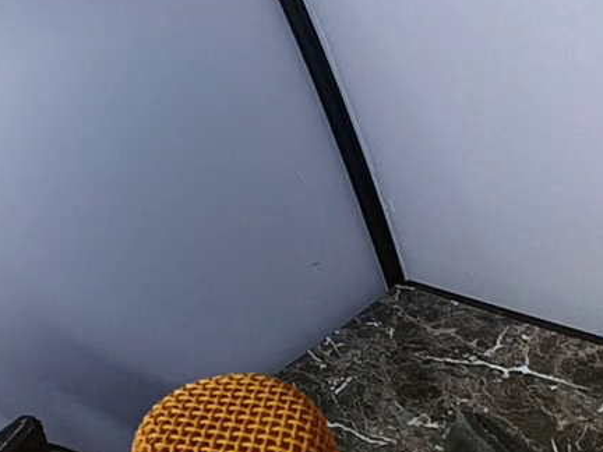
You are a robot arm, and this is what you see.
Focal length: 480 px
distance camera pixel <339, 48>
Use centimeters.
77.7 centimeters.
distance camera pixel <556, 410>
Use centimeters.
50.8 centimeters.
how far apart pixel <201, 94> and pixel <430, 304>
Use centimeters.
52.9 centimeters.
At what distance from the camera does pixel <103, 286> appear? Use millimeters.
687 millimeters.
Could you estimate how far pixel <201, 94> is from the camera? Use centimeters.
73.4 centimeters.
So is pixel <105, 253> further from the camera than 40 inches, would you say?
No.
